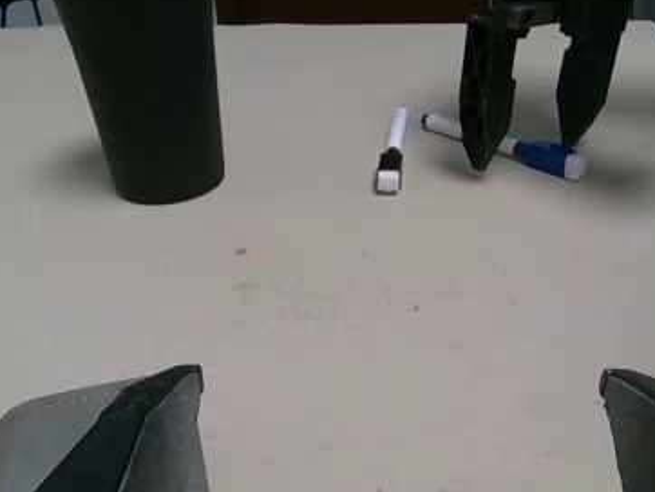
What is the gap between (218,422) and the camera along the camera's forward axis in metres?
0.228

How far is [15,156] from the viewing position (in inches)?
17.20

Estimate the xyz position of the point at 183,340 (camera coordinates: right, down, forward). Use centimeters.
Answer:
(-5.4, 3.6, 26.7)

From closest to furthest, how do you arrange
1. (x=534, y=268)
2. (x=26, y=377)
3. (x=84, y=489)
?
(x=84, y=489)
(x=26, y=377)
(x=534, y=268)

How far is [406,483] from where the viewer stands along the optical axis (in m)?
0.200

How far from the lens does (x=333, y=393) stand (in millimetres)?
236

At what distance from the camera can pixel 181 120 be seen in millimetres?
347

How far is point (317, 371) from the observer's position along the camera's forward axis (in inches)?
9.69

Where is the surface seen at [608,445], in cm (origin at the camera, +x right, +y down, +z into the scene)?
(8.4, 6.0, 20.7)

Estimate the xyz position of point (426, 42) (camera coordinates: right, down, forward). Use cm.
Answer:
(8.0, -16.5, 59.5)

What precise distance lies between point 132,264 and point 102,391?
0.122 metres

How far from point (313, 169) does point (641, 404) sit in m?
0.303

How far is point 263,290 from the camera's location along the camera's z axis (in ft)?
0.960

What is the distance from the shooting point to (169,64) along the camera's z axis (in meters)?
0.329

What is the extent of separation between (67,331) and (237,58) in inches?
14.56

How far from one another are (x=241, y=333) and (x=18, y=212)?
0.171m

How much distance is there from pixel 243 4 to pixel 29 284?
166.1 cm

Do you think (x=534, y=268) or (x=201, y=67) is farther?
(x=201, y=67)

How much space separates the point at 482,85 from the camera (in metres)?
0.341

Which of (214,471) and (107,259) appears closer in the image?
(214,471)

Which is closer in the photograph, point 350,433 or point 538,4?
point 350,433

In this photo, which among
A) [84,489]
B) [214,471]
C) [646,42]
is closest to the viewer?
[84,489]

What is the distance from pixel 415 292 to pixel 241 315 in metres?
0.070
